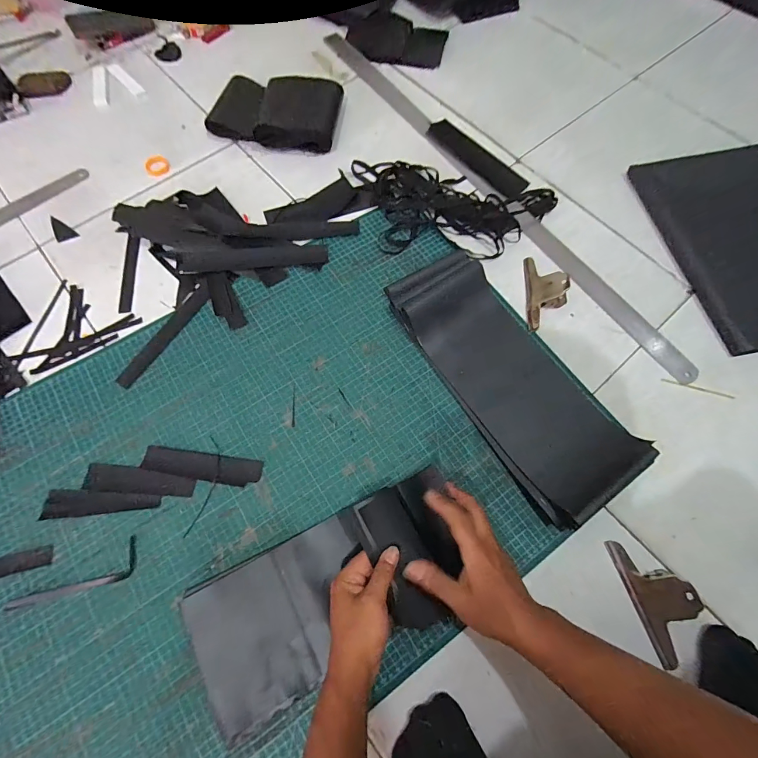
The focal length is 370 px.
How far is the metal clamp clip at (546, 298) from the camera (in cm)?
59.0
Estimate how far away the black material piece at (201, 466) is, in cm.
50.3
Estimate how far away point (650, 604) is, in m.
0.421
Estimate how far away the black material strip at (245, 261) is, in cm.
62.6
